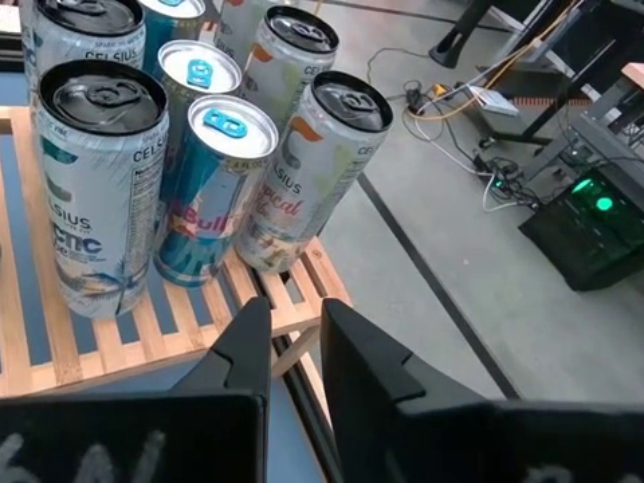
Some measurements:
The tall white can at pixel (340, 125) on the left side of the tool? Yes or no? No.
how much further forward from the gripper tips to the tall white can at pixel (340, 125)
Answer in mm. 155
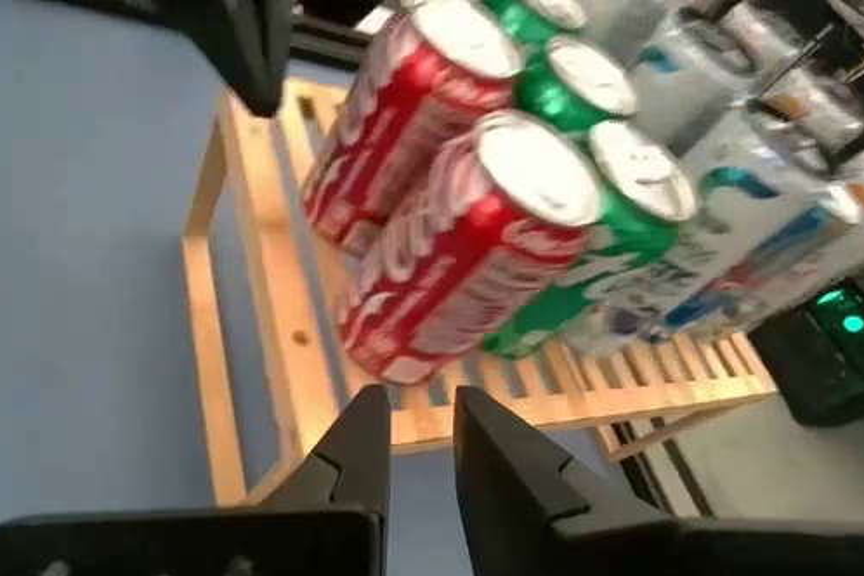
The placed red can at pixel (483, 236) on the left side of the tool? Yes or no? No.
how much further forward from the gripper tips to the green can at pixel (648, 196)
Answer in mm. 132
